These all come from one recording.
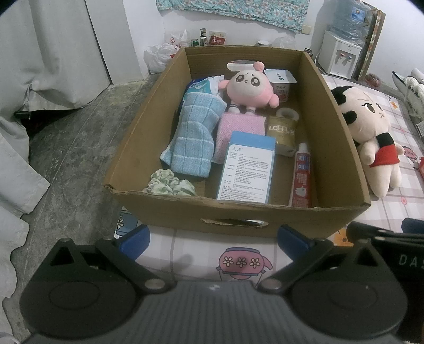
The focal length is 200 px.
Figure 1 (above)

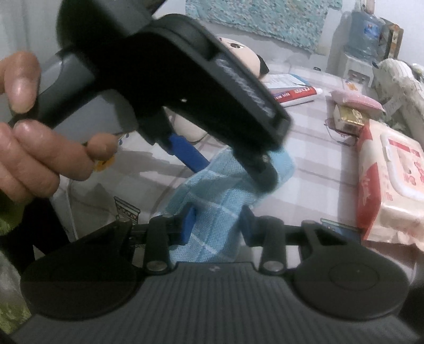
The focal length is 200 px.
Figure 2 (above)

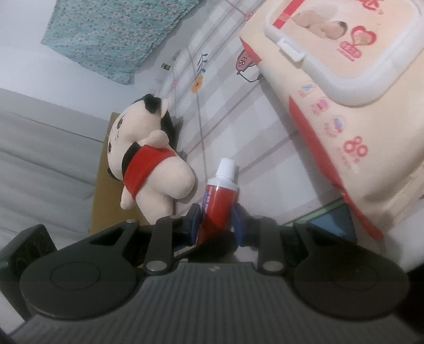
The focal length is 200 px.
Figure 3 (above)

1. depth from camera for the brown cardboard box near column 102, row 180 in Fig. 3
roughly 61.3 cm
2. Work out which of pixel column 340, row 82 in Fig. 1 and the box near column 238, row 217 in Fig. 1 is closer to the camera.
the box near column 238, row 217 in Fig. 1
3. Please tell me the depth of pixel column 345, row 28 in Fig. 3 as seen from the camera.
roughly 6.1 cm
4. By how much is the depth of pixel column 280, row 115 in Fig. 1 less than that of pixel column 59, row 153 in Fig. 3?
92.8 cm
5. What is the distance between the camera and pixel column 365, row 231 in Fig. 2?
roughly 13.1 cm
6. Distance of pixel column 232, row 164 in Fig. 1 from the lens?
roughly 28.7 cm
